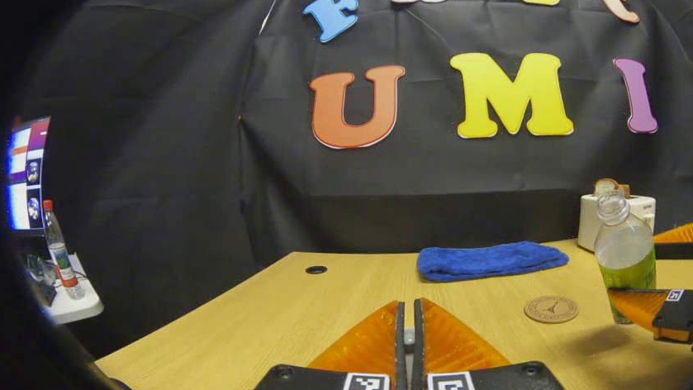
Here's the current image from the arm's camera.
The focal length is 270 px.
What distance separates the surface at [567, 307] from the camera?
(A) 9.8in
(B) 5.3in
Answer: (A)
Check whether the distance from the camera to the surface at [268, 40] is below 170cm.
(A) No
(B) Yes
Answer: (B)
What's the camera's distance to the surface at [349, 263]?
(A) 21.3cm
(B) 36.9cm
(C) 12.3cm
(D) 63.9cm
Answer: (D)
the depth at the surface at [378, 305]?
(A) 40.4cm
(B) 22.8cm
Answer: (A)
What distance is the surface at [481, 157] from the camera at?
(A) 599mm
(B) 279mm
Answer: (A)
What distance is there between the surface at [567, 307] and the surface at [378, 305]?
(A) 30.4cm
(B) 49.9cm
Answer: (A)
